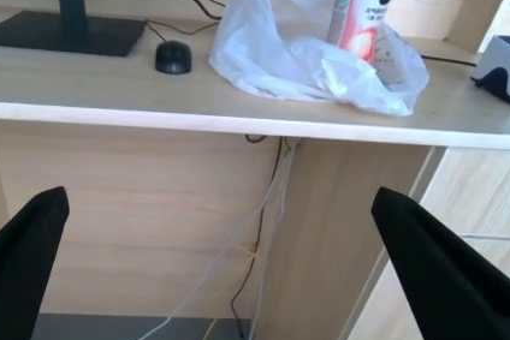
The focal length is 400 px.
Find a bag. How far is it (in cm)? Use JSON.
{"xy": [273, 57], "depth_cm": 48.4}
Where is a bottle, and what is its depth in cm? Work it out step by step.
Location: (365, 22)
Endpoints: (333, 12), (378, 26)
Size in the image = √((378 − 333)² + (26 − 12)²) = 47 px
True size ≈ 5.5 cm
Distance from the camera = focal length × true size ÷ size in the image = 400 × 5.5 ÷ 47 = 46.8 cm
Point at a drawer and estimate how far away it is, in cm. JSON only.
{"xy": [490, 189], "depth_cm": 50.5}
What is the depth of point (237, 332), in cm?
132.2
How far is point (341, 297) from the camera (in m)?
0.715
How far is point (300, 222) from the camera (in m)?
0.914
